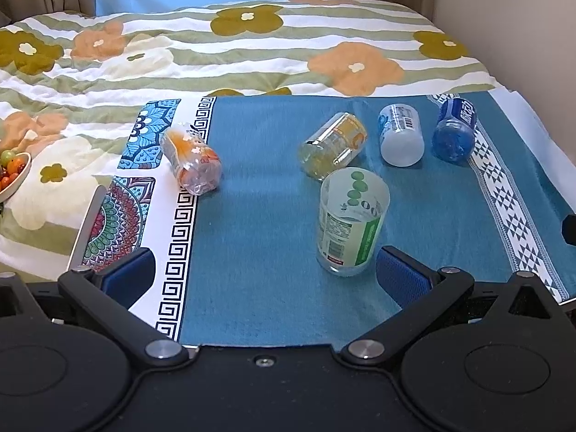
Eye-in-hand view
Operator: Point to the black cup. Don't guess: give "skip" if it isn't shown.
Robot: skip
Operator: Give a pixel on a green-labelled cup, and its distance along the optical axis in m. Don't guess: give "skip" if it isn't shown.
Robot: x=353, y=228, 0.289 m
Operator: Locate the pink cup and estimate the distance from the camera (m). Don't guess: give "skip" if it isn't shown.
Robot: skip
